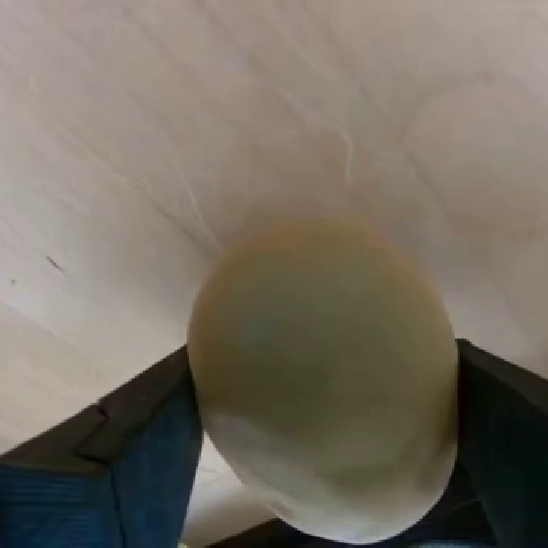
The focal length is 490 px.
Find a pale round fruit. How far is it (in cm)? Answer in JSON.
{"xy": [324, 355], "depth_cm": 8.3}
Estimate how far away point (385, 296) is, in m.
0.084
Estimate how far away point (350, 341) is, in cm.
8.3
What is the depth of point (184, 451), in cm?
8.5
